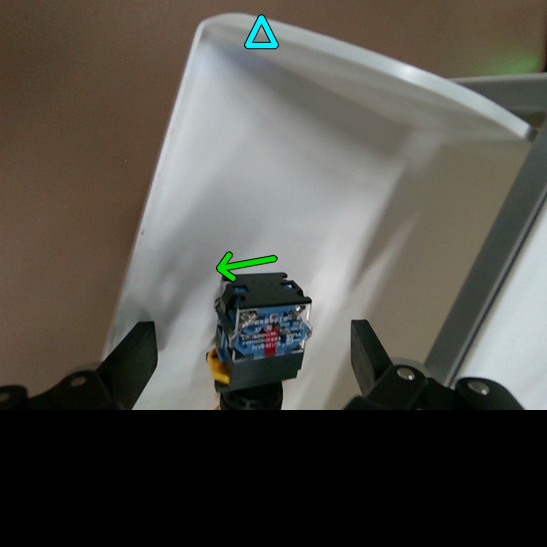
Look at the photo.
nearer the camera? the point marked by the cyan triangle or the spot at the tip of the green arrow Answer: The point marked by the cyan triangle
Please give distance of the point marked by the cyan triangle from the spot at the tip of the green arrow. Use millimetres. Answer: 99 mm
